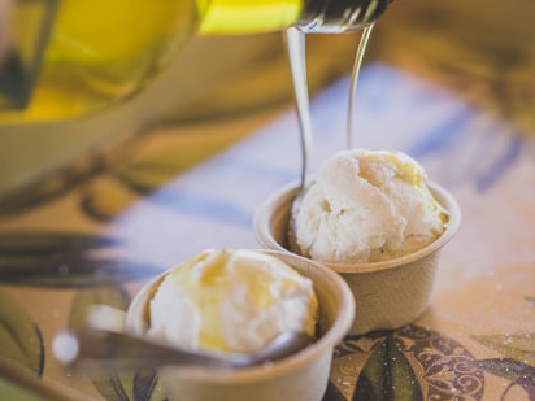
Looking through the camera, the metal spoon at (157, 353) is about 39.7cm away.
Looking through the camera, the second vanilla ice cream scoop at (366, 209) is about 46.0cm away.
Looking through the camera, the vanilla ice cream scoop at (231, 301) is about 41.6cm away.
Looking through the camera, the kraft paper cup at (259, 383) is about 40.8cm away.
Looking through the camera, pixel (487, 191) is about 57.3cm away.
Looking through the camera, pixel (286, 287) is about 42.8cm away.
